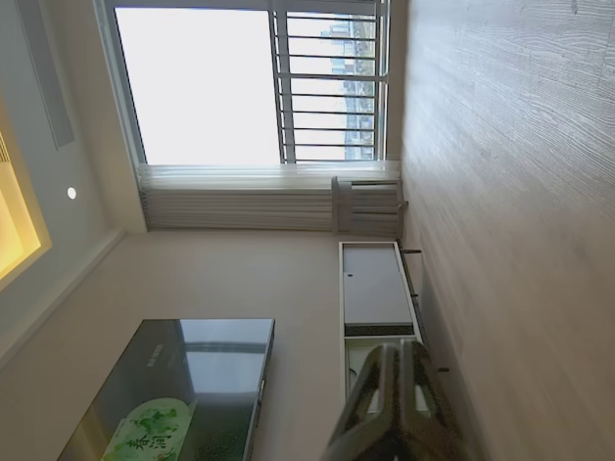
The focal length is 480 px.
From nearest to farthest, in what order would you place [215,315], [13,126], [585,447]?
1. [585,447]
2. [215,315]
3. [13,126]

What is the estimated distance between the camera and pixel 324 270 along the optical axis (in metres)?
3.47

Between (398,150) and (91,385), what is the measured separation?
2643 millimetres

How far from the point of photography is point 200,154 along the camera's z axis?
4.62 meters

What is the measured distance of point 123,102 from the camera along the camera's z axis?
434.9 cm

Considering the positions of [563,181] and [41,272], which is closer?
[563,181]

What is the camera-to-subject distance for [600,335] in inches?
32.70

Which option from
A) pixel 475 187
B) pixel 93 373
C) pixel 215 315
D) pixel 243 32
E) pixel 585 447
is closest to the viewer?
pixel 585 447

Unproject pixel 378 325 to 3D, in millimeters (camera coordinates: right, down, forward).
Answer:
(306, 414, 2065)

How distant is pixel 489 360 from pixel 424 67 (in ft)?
6.06

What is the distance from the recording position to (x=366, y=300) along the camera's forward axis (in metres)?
2.26

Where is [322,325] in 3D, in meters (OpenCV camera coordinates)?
(0.090, 0.562, 2.851)

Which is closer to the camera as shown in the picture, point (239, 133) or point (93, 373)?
point (93, 373)

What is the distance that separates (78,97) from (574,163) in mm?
4061

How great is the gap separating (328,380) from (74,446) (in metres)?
1.09

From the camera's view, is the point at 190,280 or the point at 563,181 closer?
the point at 563,181

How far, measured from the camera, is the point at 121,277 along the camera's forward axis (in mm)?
3701

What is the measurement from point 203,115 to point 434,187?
2619 mm

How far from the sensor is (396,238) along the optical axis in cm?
376.6

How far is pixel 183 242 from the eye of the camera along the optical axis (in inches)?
164.50

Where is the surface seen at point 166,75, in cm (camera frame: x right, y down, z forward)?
(-114.4, -127.9, 444.6)

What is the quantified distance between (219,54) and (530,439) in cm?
389.7

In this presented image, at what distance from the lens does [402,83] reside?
12.129 ft
